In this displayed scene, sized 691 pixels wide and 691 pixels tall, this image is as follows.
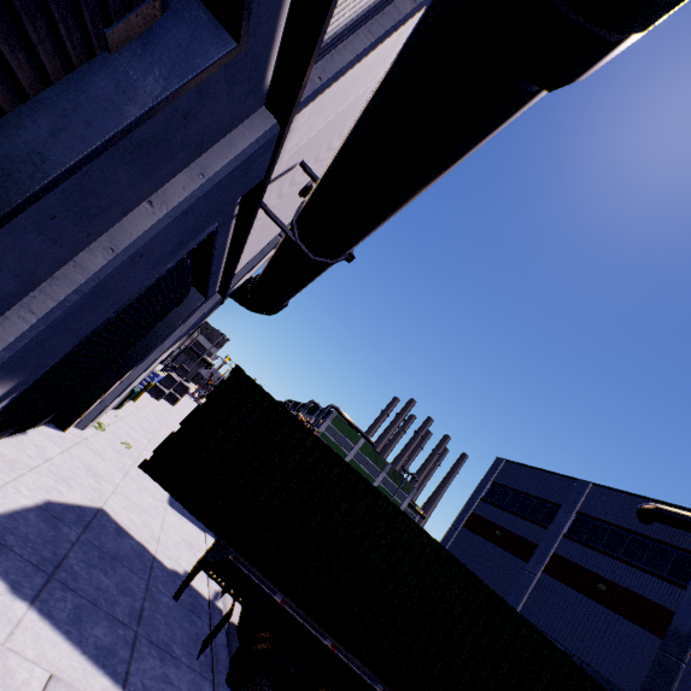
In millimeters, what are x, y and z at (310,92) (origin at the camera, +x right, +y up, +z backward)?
(-324, 2292, -3618)

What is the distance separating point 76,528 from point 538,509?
30737 millimetres

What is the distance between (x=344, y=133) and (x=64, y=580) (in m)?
8.12

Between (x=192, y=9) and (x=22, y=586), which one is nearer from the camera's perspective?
(x=192, y=9)

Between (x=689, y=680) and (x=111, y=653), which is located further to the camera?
(x=689, y=680)

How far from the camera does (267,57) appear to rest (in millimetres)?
2831

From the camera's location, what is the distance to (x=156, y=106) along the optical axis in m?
2.15

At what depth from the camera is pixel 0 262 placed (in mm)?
2179

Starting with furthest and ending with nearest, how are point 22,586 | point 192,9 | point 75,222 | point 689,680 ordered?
point 689,680 > point 22,586 > point 75,222 > point 192,9

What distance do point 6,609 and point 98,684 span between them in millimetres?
1147

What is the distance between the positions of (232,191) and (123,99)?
5.75 feet

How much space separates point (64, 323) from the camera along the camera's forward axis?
3.01 meters

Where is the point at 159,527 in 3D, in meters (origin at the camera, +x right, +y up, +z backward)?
(-3.92, -3.86, -7.87)

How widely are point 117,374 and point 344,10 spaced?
8458 millimetres

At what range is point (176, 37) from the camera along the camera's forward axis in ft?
7.25

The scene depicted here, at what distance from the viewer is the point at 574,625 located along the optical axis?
69.4 ft

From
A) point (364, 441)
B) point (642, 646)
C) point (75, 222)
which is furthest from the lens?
point (364, 441)

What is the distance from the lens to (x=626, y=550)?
22.3 metres

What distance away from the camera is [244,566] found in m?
5.64

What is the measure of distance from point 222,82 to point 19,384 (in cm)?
295

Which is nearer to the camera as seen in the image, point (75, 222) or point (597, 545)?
point (75, 222)

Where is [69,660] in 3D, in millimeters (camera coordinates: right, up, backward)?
(-2699, -3082, -3573)

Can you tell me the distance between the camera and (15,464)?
582cm
